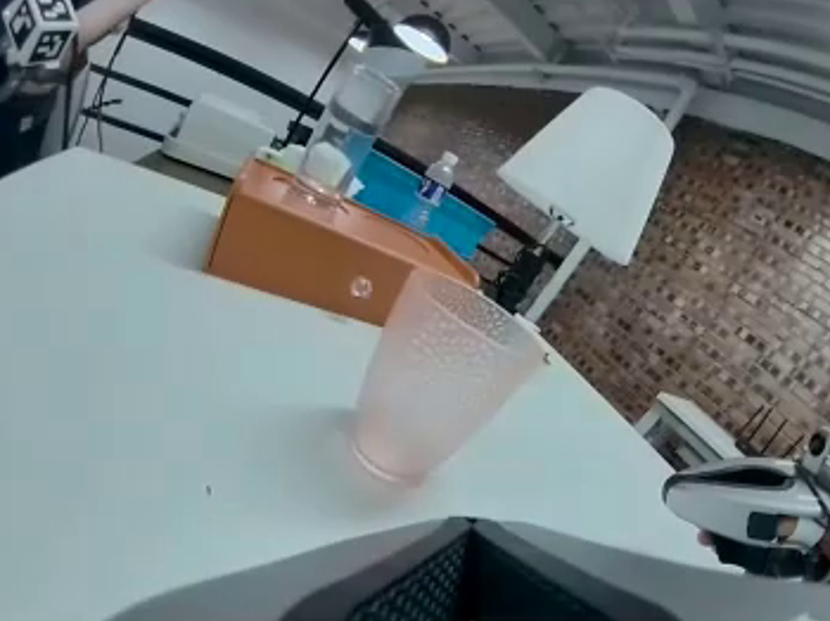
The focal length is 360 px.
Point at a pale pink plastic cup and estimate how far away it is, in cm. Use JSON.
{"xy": [435, 378], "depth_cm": 15.1}
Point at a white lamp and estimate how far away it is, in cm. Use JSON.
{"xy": [579, 190], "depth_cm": 37.7}
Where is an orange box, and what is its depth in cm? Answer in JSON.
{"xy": [311, 252], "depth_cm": 27.0}
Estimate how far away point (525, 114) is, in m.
3.304
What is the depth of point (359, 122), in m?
0.285
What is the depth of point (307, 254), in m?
0.269
